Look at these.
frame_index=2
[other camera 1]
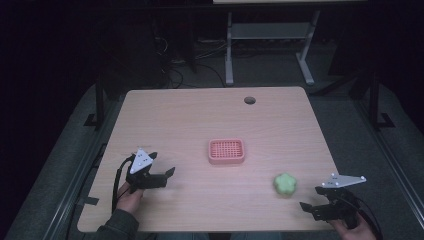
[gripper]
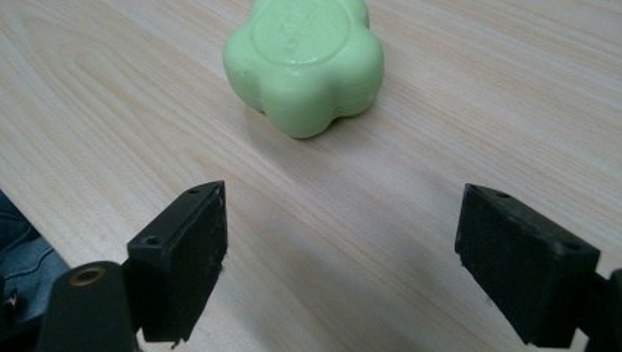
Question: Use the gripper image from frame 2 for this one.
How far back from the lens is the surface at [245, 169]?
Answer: about 14.2 cm

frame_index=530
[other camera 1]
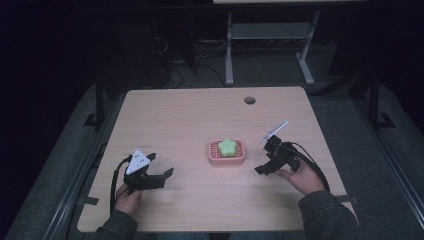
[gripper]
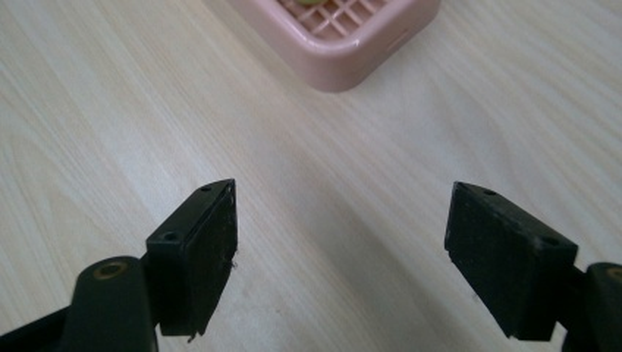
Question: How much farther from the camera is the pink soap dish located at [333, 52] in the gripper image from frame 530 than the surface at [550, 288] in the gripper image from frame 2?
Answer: 6.8 cm

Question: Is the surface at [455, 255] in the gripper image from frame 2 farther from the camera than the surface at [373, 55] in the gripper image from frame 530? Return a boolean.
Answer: false

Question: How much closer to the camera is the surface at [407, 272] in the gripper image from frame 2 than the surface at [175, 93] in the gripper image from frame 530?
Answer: 5.0 cm

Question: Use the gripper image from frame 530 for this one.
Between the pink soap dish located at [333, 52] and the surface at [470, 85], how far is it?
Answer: about 7.4 cm

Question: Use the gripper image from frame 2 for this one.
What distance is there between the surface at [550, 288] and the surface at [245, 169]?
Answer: about 11.3 cm

